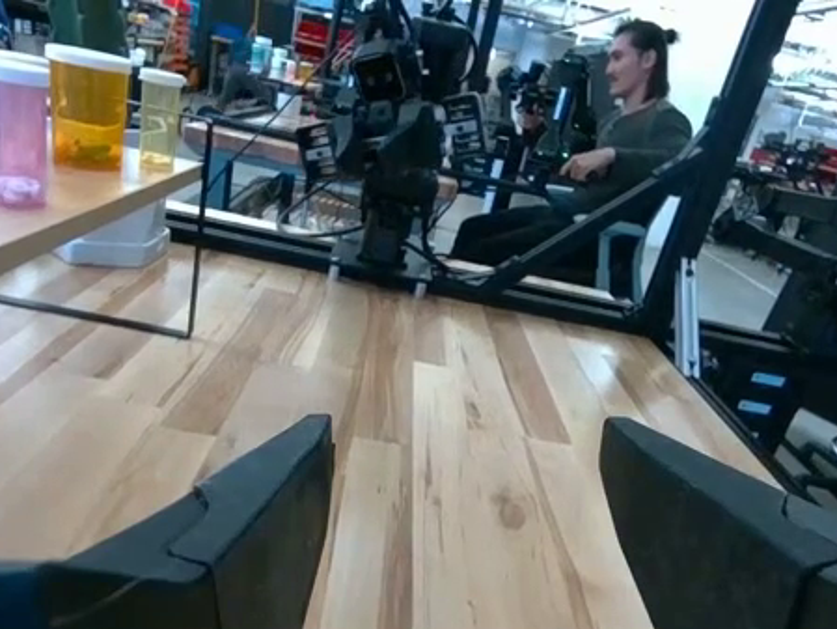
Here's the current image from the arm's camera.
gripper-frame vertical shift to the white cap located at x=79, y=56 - 9.1 centimetres up
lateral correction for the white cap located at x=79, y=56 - 20.8 centimetres to the left
